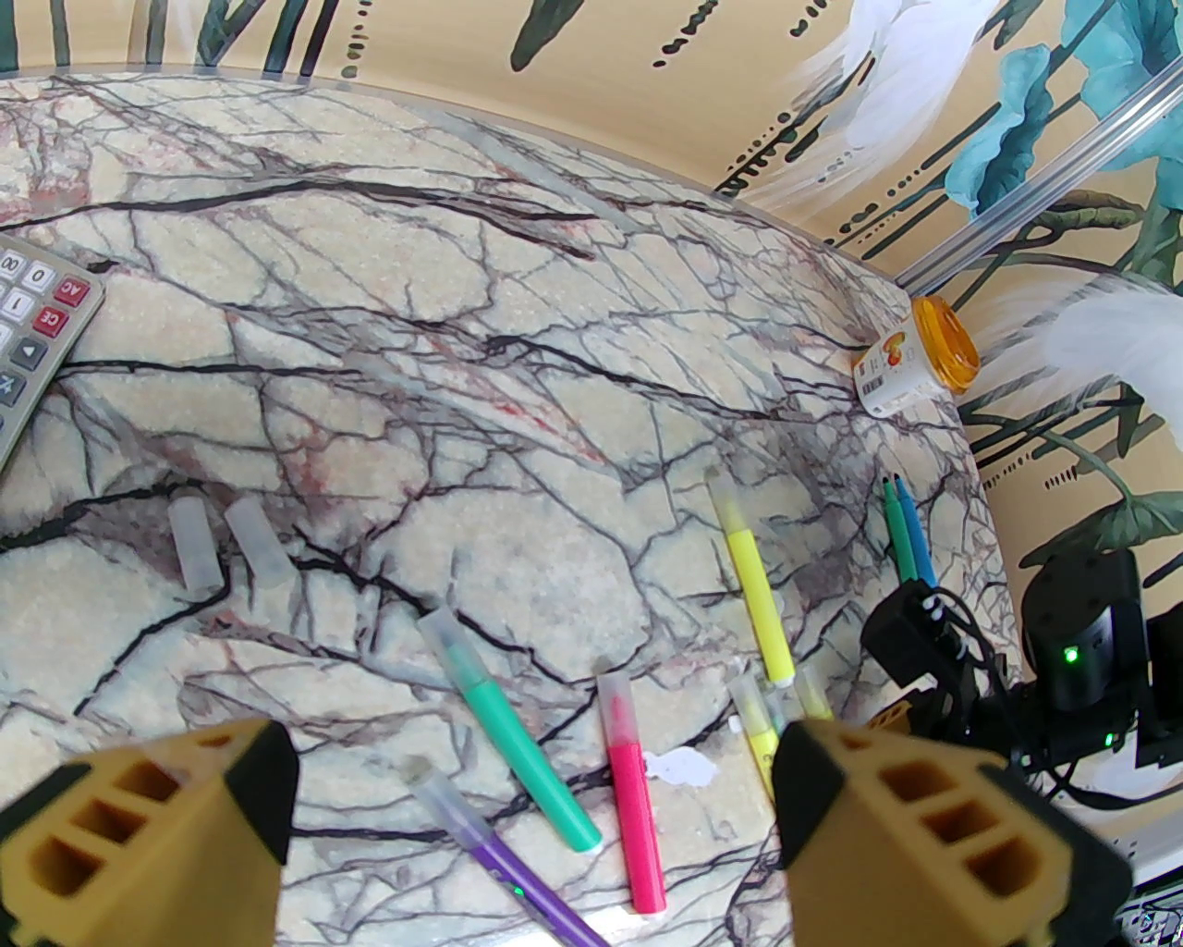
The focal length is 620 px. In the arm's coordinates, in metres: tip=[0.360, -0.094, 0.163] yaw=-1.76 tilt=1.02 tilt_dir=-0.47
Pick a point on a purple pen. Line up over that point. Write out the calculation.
Purple pen: at (429, 784)
Going straight down, the gripper lands at: (340, 739)
Offset right in the picture ≈ 0.036 m
Offset up in the picture ≈ -0.017 m
Picture right, in the arm's axes = (cos(yaw), sin(yaw)) = (cos(-1.76), sin(-1.76)) = (-0.188, -0.982)
Picture up, in the arm's axes = (-sin(yaw), cos(yaw)) = (0.982, -0.188)
Move = offset right × picture right + offset up × picture up = 0.036 × (-0.188, -0.982) + (-0.017) × (0.982, -0.188) = (-0.023, -0.032) m
Goal = tip + move = (0.360, -0.094) + (-0.023, -0.032) = (0.337, -0.126) m
Distance to move = √((-0.023)² + (-0.032)²) = 0.039 m
Lined up before moving (within 0.02 m)? 0.039 ≥ 0.02, so no
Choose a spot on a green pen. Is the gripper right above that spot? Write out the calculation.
Green pen: at (441, 629)
Going straight down, the gripper lands at: (340, 739)
Offset right in the picture ≈ 0.039 m
Offset up in the picture ≈ 0.049 m
Picture right, in the arm's axes = (cos(yaw), sin(yaw)) = (cos(-1.76), sin(-1.76)) = (-0.188, -0.982)
Picture up, in the arm's axes = (-sin(yaw), cos(yaw)) = (0.982, -0.188)
Move = offset right × picture right + offset up × picture up = 0.039 × (-0.188, -0.982) + 0.049 × (0.982, -0.188) = (0.041, -0.048) m
Goal = tip + move = (0.360, -0.094) + (0.041, -0.048) = (0.401, -0.142) m
Distance to move = √(0.041² + (-0.048)²) = 0.063 m
Lined up (within 0.02 m)? 0.063 ≥ 0.02, so no
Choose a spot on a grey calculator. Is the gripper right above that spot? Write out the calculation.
Grey calculator: at (51, 297)
Going straight down, the gripper lands at: (340, 739)
Offset right in the picture ≈ -0.166 m
Offset up in the picture ≈ 0.156 m
Picture right, in the arm's axes = (cos(yaw), sin(yaw)) = (cos(-1.76), sin(-1.76)) = (-0.188, -0.982)
Picture up, in the arm's axes = (-sin(yaw), cos(yaw)) = (0.982, -0.188)
Move = offset right × picture right + offset up × picture up = -0.166 × (-0.188, -0.982) + 0.156 × (0.982, -0.188) = (0.184, 0.134) m
Goal = tip + move = (0.360, -0.094) + (0.184, 0.134) = (0.544, 0.040) m
Distance to move = √(0.184² + 0.134²) = 0.228 m
Lined up (within 0.02 m)? 0.228 ≥ 0.02, so no
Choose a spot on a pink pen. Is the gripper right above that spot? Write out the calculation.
Pink pen: at (639, 833)
Going straight down, the gripper lands at: (340, 739)
Offset right in the picture ≈ 0.134 m
Offset up in the picture ≈ -0.046 m
Picture right, in the arm's axes = (cos(yaw), sin(yaw)) = (cos(-1.76), sin(-1.76)) = (-0.188, -0.982)
Picture up, in the arm's axes = (-sin(yaw), cos(yaw)) = (0.982, -0.188)
Move = offset right × picture right + offset up × picture up = 0.134 × (-0.188, -0.982) + (-0.046) × (0.982, -0.188) = (-0.070, -0.123) m
Goal = tip + move = (0.360, -0.094) + (-0.070, -0.123) = (0.290, -0.217) m
Distance to move = √((-0.070)² + (-0.123)²) = 0.142 m
Lined up (within 0.02 m)? 0.142 ≥ 0.02, so no
